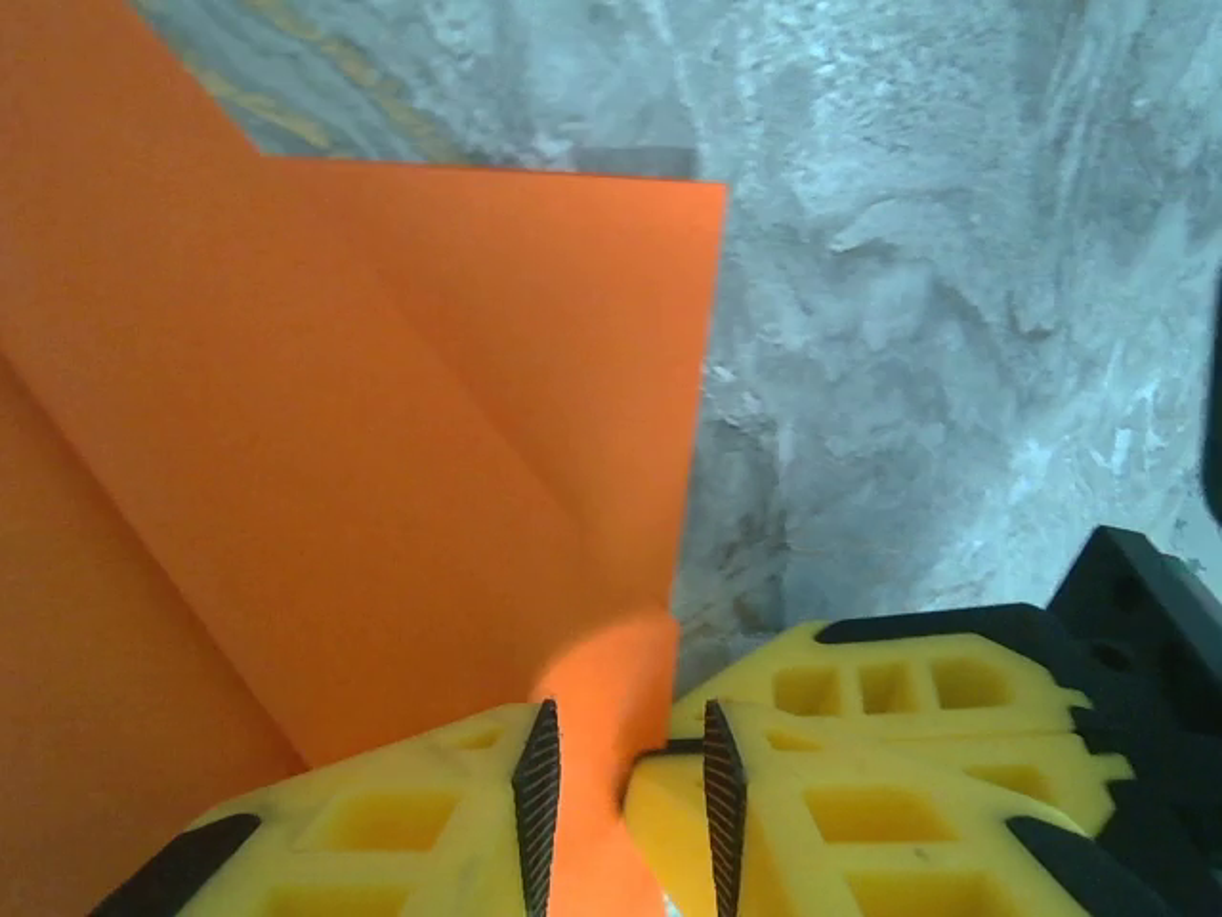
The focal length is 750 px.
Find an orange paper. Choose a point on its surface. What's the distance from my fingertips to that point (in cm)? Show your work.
Where the fingertips would meet: at (630, 741), depth: about 9.3 cm
Orange paper: at (375, 405), depth: about 6.9 cm
Ahead = object depth - fingertip depth = 6.9 - 9.3 = -2.4 cm
Right of the fingertips: about -2.4 cm
Down from the fingertips: about -4.0 cm
Straight-line distance = sqrt(ahead^2 + right^2 + down^2) = sqrt((-2.4)^2 + (-2.4)^2 + (-4.0)^2) = 5.2 cm
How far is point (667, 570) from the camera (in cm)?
10.8
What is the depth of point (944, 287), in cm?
14.9
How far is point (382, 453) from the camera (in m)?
0.07
